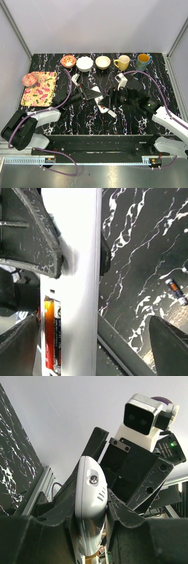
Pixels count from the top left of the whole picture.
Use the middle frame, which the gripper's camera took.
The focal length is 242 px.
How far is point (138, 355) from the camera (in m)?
0.381
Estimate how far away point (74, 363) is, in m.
0.129
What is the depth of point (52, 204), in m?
0.121
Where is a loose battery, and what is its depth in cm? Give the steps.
Pixel: (177, 291)
Opposite edges: (168, 279), (185, 305)
Span in pixels = sqrt((185 - 168)^2 + (305 - 279)^2) = 31 px
True span: about 4.4 cm
Depth = focal length * true span / span in pixels = 242 * 4.4 / 31 = 34.3 cm
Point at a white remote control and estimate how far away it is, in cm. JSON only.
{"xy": [77, 263], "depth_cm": 11.8}
